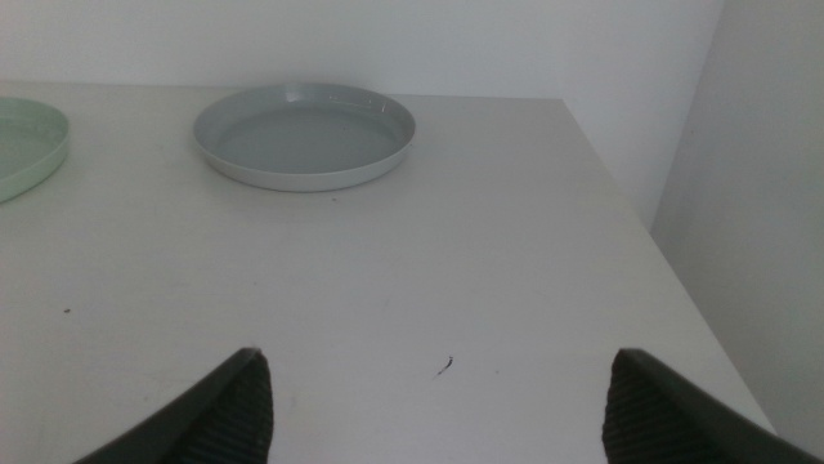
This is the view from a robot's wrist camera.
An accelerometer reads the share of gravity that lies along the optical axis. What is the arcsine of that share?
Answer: 35 degrees
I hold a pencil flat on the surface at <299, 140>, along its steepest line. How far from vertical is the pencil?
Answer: 89 degrees
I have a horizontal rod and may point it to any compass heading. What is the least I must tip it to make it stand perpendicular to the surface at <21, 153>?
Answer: 89 degrees
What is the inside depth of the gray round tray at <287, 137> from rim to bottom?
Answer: 1.8 cm
